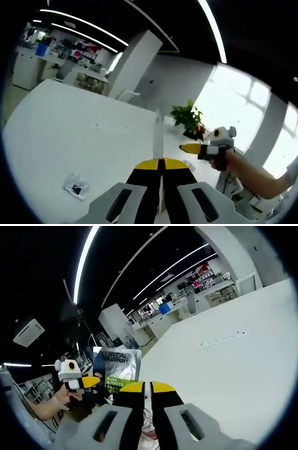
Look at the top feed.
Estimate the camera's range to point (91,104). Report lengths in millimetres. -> 639 millimetres
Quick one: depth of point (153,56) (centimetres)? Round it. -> 265 centimetres
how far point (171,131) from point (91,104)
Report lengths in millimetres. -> 788 millimetres
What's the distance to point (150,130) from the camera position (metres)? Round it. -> 0.79 metres
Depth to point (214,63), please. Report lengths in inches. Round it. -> 85 inches
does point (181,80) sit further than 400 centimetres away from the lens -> no
